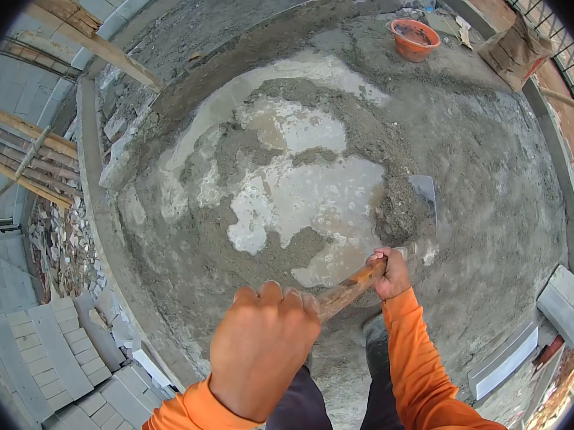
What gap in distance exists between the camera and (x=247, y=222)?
856 millimetres

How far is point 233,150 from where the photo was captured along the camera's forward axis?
0.842 meters

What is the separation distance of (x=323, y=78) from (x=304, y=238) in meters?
0.793

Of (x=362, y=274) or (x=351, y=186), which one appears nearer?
(x=362, y=274)

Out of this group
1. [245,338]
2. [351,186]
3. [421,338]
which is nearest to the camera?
[245,338]

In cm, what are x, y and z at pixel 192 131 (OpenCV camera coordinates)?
(-51.5, -45.6, 106.2)

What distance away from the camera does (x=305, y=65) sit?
0.957m

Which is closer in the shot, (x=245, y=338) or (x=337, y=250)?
(x=245, y=338)

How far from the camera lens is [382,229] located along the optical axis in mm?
754

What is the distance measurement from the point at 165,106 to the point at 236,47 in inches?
17.75

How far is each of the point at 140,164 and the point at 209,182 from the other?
22.77 inches

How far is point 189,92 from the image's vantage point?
0.897m

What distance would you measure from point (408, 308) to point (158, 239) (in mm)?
1239

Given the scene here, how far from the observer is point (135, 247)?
1117mm

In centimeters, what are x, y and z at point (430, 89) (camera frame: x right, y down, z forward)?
(75.2, -66.9, 83.8)

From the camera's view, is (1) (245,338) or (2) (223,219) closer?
(1) (245,338)

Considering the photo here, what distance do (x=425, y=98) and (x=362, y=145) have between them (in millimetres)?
568

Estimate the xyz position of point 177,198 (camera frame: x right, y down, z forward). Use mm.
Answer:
(-582, -93, 1076)

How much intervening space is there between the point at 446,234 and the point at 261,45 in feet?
4.246

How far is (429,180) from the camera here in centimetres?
59.8

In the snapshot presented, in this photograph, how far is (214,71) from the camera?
2.844 feet

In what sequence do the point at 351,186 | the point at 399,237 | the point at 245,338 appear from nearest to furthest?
the point at 245,338 → the point at 399,237 → the point at 351,186

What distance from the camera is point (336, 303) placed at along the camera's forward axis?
252mm
